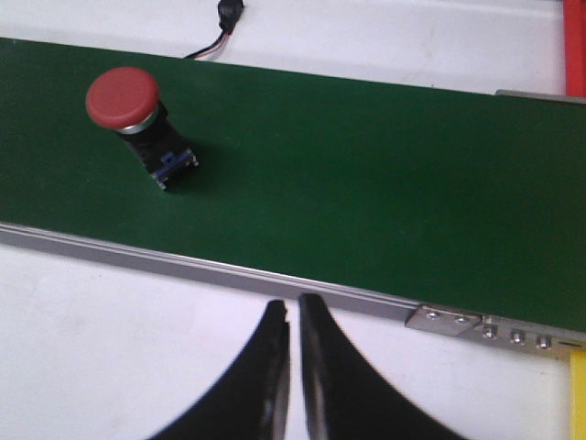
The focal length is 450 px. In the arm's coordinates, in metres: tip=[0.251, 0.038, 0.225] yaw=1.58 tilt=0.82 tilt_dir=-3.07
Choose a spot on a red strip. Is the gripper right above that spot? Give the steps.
Red strip: pixel (575, 46)
Where the gripper would land: (321, 384)
Gap right in the image ≈ 0.210 m
Gap up in the image ≈ 0.246 m
Image right, in the arm's axes = (cos(yaw), sin(yaw)) = (cos(1.58), sin(1.58)) = (-0.009, 1.000)
Image up, in the arm's axes = (-sin(yaw), cos(yaw)) = (-1.000, -0.009)
Move = gap right · image right + gap up · image up = 0.210 · (-0.009, 1.000) + 0.246 · (-1.000, -0.009) = (-0.248, 0.208) m
Target = tip + move = (0.251, 0.038) + (-0.248, 0.208) = (0.003, 0.246) m
Distance to move = √((-0.248)² + 0.208²) = 0.324 m
Lined up (within 0.02 m)? 0.324 ≥ 0.02, so no
